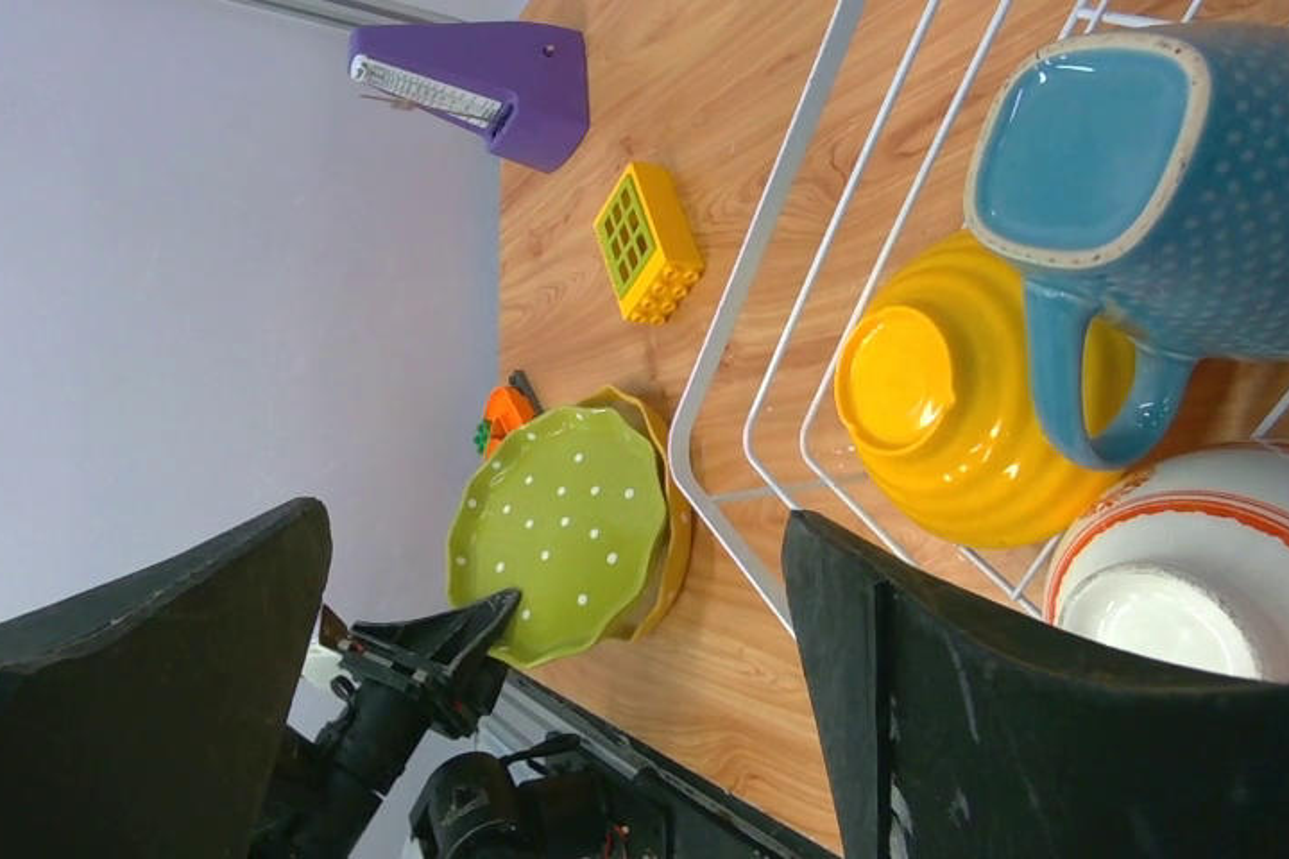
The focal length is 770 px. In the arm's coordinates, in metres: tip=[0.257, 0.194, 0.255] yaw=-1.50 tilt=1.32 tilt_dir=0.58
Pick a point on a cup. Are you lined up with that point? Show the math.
Cup: pixel (1157, 187)
Where the gripper would land if it went straight down: (1090, 517)
Error right in the image ~ 0.059 m
Error up in the image ~ 0.066 m
Image right, in the arm's axes = (cos(yaw), sin(yaw)) = (cos(-1.50), sin(-1.50)) = (0.071, -0.997)
Image up, in the arm's axes = (-sin(yaw), cos(yaw)) = (0.997, 0.071)
Move = error right * image right + error up * image up = 0.059 * (0.071, -0.997) + 0.066 * (0.997, 0.071) = (0.070, -0.054) m
New position = tip + move = (0.257, 0.194) + (0.070, -0.054) = (0.327, 0.140) m
Distance to move = sqrt(0.070**2 + (-0.054)**2) = 0.088 m
Lined up (within 0.02 m)? 0.088 >= 0.02, so no
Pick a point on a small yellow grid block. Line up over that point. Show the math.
Small yellow grid block: pixel (650, 255)
Where the gripper would land if it went straight down: (1090, 517)
Error right in the image ~ -0.287 m
Error up in the image ~ 0.182 m
Image right, in the arm's axes = (cos(yaw), sin(yaw)) = (cos(-1.50), sin(-1.50)) = (0.071, -0.997)
Image up, in the arm's axes = (-sin(yaw), cos(yaw)) = (0.997, 0.071)
Move = error right * image right + error up * image up = -0.287 * (0.071, -0.997) + 0.182 * (0.997, 0.071) = (0.161, 0.299) m
New position = tip + move = (0.257, 0.194) + (0.161, 0.299) = (0.418, 0.493) m
Distance to move = sqrt(0.161**2 + 0.299**2) = 0.340 m
Lined up before moving (within 0.02 m)? 0.340 >= 0.02, so no
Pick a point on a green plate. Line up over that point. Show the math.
Green plate: pixel (555, 532)
Where the gripper would land if it went straight down: (1090, 517)
Error right in the image ~ -0.392 m
Error up in the image ~ -0.003 m
Image right, in the arm's axes = (cos(yaw), sin(yaw)) = (cos(-1.50), sin(-1.50)) = (0.071, -0.997)
Image up, in the arm's axes = (-sin(yaw), cos(yaw)) = (0.997, 0.071)
Move = error right * image right + error up * image up = -0.392 * (0.071, -0.997) + (-0.003) * (0.997, 0.071) = (-0.031, 0.391) m
New position = tip + move = (0.257, 0.194) + (-0.031, 0.391) = (0.226, 0.585) m
Distance to move = sqrt((-0.031)**2 + 0.391**2) = 0.392 m
Lined up before moving (within 0.02 m)? 0.392 >= 0.02, so no
